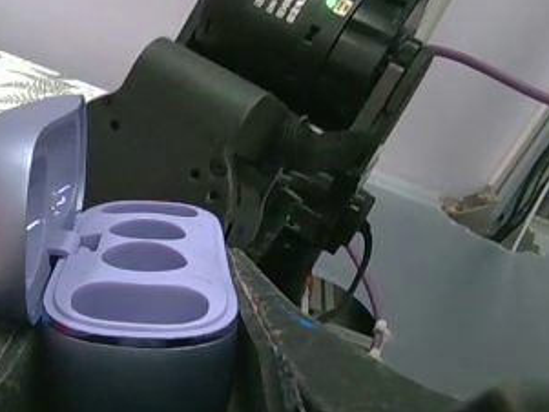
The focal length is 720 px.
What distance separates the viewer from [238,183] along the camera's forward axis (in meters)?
0.199

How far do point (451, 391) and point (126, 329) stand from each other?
0.533m

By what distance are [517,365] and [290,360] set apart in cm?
60.1

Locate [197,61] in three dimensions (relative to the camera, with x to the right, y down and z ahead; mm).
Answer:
(-21, -39, 193)

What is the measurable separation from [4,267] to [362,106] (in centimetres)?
18.4

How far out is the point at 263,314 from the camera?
10.6 cm

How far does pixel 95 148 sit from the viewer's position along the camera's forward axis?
190mm

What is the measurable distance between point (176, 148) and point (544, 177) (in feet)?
2.218

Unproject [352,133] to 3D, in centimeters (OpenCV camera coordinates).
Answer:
(2.6, -2.5, 25.2)

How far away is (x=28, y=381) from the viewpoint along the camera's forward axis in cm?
9.2

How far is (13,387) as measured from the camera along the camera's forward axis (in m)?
0.084

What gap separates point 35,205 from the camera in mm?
94

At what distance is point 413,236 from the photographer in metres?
0.763

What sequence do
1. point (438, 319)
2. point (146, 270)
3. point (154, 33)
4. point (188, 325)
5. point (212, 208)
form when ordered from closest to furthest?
point (188, 325) → point (146, 270) → point (212, 208) → point (438, 319) → point (154, 33)

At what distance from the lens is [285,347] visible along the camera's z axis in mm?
93

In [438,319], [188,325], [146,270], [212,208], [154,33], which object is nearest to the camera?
[188,325]

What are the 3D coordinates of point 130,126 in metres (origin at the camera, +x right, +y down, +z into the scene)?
(-0.039, -0.021, 0.189)

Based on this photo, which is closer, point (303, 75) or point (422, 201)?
point (303, 75)

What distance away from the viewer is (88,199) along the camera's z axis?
190 millimetres

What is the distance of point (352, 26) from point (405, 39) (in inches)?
0.89

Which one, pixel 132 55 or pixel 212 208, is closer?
pixel 212 208

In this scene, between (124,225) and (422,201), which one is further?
(422,201)
